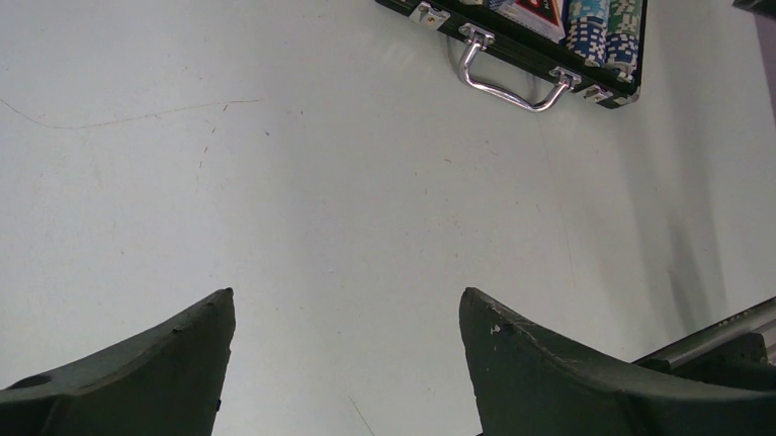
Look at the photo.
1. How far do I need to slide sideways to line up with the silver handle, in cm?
11.4 centimeters right
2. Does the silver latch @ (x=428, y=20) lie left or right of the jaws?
right
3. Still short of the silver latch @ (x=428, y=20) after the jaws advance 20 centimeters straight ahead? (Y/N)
Y
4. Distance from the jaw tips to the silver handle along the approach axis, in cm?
29.3 centimeters
